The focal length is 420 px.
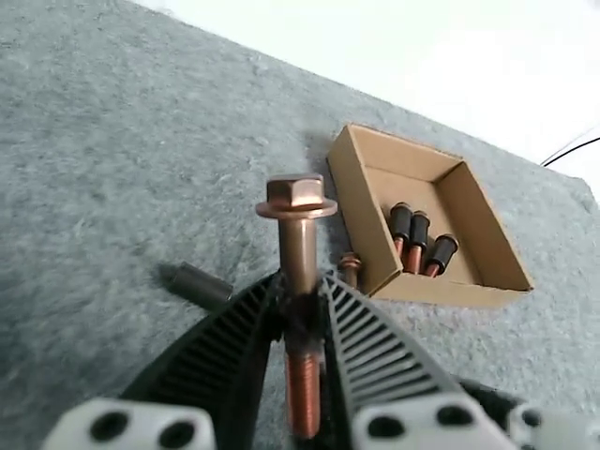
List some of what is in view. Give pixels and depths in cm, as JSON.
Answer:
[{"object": "copper bolt", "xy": [298, 247], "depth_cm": 10.9}]

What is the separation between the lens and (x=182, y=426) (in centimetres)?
7.3

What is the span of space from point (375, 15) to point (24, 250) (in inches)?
15.76

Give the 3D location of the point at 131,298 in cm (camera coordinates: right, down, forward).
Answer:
(-9.3, 3.9, 23.4)

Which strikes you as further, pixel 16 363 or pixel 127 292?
pixel 127 292

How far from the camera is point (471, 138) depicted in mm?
600

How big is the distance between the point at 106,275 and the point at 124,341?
40 millimetres

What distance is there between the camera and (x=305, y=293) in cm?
11.2

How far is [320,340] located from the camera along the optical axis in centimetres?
11.5

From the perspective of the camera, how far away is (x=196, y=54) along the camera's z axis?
405mm

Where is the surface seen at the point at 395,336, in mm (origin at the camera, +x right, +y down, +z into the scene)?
(21, 24, 92)

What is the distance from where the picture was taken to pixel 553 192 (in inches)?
24.52

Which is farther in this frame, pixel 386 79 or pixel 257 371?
pixel 386 79

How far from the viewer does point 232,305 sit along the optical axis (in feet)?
0.377

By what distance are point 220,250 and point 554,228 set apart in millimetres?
469

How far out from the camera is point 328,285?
11.7cm

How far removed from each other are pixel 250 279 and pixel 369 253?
9.7 cm

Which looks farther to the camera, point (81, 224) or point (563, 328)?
point (563, 328)
